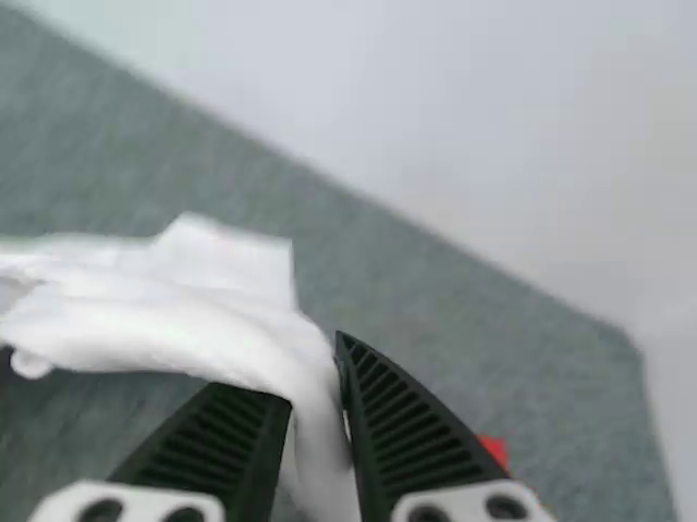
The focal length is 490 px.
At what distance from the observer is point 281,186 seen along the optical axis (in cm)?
52.5

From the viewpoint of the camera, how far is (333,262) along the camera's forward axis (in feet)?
1.628

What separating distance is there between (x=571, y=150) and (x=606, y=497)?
1.118ft

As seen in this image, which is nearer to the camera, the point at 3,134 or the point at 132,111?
the point at 3,134

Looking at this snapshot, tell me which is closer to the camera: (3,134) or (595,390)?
(3,134)

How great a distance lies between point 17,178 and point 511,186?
459 millimetres

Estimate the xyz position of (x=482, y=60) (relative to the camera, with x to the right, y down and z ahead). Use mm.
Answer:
(112, -183, 448)

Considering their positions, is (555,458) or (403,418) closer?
(403,418)

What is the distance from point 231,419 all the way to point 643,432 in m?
0.596

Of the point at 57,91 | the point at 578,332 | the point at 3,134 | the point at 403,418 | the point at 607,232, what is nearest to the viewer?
the point at 403,418

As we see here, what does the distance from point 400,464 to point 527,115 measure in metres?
0.453

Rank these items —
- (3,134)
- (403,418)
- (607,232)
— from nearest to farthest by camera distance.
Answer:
(403,418)
(3,134)
(607,232)

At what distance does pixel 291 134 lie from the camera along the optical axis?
537 millimetres

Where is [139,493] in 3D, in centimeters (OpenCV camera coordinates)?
(-3.3, 3.5, 7.3)

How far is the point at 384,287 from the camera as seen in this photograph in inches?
20.01

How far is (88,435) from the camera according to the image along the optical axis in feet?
1.033

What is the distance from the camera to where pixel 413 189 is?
55.7cm

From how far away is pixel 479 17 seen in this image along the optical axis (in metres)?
0.424

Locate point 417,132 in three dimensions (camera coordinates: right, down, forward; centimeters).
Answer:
(6.1, -13.4, 50.8)

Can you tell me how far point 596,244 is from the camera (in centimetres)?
56.4

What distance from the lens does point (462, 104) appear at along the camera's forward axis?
0.480 meters

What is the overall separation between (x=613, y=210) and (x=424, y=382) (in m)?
0.279

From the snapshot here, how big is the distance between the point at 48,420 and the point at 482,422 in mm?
353
